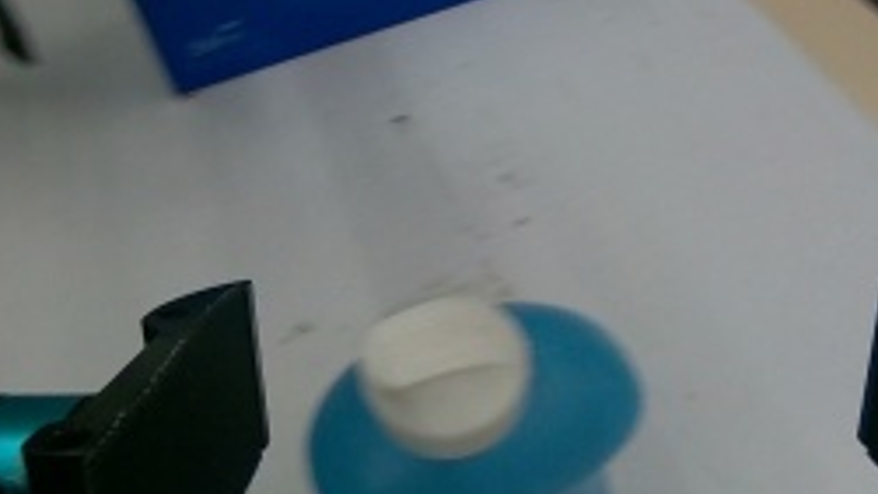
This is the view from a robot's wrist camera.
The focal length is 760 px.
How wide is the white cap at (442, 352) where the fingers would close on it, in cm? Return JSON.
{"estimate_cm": 3.0}
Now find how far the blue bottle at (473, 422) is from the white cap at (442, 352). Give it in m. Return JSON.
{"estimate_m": 0.015}
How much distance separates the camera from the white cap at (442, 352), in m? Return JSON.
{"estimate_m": 0.135}
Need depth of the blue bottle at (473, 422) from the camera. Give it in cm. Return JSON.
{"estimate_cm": 14.0}
